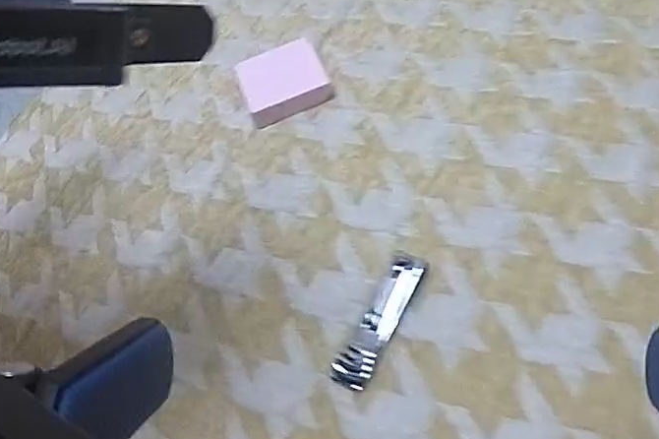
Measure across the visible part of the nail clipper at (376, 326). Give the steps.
Actual size ≈ 5.7 cm
Edges: (341, 386), (417, 259)
Size in pixels = √((417 - 341)² + (386 - 259)²) = 148 px
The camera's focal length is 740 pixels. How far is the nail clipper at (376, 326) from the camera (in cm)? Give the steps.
Depth = focal length × actual size / size in pixels = 740 × 5.7 / 148 = 28.5 cm
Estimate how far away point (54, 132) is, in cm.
38.0
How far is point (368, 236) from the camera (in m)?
0.298
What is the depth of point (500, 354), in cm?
25.4
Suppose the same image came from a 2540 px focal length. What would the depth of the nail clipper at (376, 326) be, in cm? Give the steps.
Depth = focal length × actual size / size in pixels = 2540 × 5.7 / 148 = 97.8 cm
